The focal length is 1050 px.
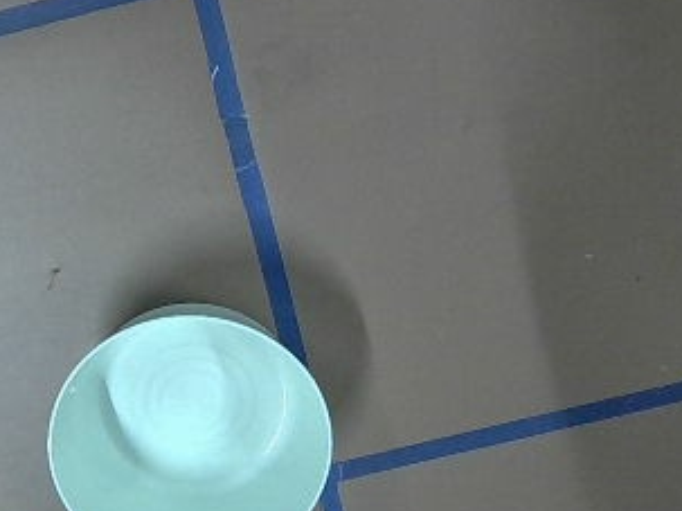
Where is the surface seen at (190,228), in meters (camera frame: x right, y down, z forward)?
(-0.066, -0.012, 0.455)

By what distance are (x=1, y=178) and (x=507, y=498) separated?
280mm

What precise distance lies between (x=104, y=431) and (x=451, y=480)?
166 millimetres

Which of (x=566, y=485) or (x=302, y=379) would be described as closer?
(x=302, y=379)

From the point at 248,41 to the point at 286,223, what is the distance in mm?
81

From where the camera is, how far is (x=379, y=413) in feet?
1.619

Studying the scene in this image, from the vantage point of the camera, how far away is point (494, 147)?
0.459 m

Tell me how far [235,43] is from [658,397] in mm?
256

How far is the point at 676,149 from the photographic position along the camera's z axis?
46.8 centimetres

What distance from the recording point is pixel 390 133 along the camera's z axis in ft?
1.482

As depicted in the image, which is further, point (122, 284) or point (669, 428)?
point (669, 428)

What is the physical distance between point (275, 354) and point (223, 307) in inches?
1.34

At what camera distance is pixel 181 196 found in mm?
450

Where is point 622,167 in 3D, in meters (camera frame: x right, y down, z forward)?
(0.122, -0.039, 0.468)

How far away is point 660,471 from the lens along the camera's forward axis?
51.9 centimetres

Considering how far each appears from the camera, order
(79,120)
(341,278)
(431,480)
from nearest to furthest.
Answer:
(79,120) → (341,278) → (431,480)

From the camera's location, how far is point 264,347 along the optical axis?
46.9cm

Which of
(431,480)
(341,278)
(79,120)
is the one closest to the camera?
(79,120)

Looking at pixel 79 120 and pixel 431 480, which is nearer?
pixel 79 120

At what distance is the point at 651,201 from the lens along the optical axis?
1.557 ft

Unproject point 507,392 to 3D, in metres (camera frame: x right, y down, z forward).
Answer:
(0.077, 0.063, 0.497)

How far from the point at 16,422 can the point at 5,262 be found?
0.256 feet

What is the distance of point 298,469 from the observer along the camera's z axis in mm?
468
